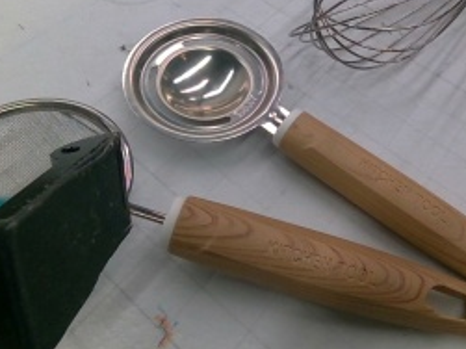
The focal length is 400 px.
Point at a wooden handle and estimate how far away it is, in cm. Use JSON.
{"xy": [290, 258], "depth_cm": 13.6}
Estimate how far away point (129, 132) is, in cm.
18.3
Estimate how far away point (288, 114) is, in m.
0.174
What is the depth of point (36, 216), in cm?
6.1
